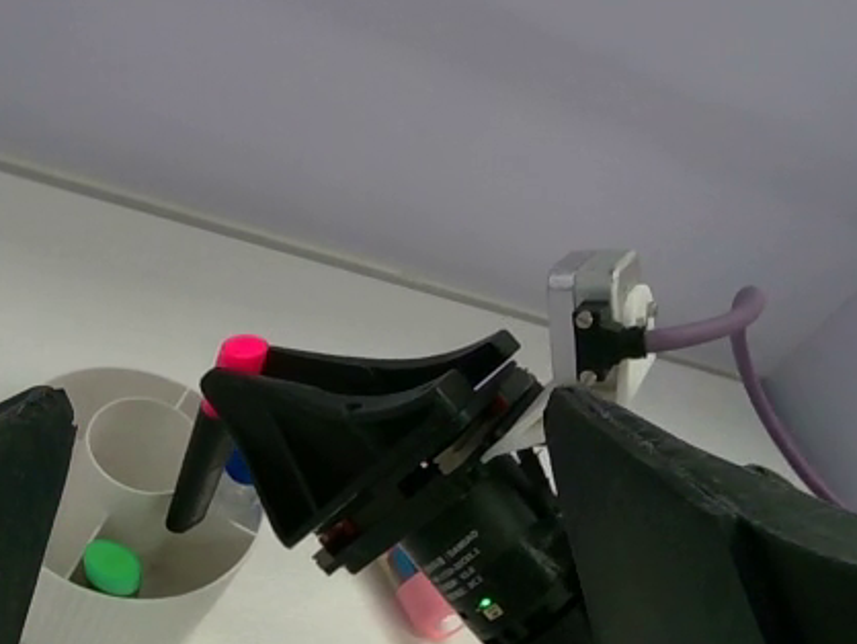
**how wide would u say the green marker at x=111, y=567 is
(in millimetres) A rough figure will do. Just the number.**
27

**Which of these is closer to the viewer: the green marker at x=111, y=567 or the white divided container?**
green marker

